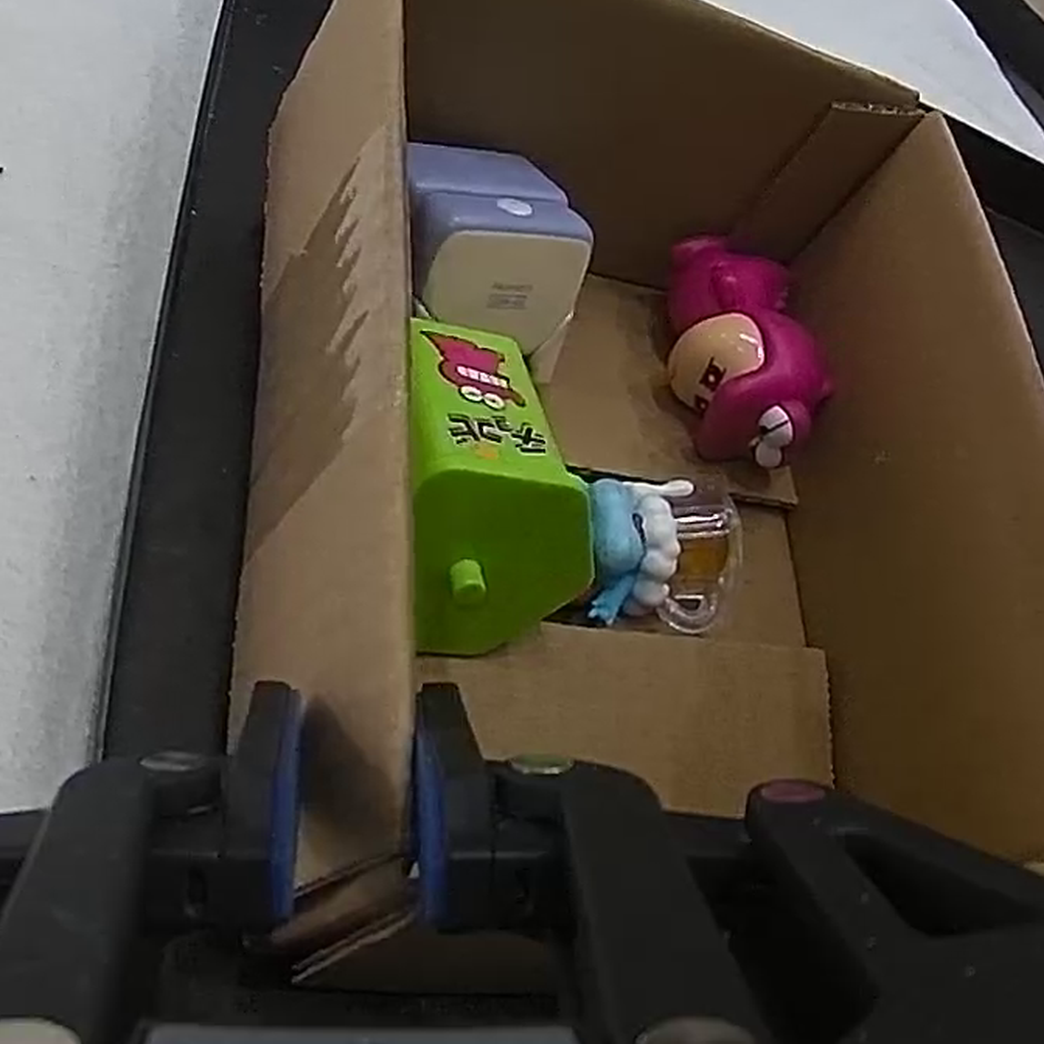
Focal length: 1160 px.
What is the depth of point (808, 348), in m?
0.29
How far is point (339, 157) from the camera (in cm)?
21.6
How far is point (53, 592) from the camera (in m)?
0.23
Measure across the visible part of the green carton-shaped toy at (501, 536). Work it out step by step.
Real size ~ 6.4 cm
Opposite edges: (497, 337), (504, 645)
Apparent size = sqrt((504 - 497)**2 + (645 - 337)**2) = 308 px
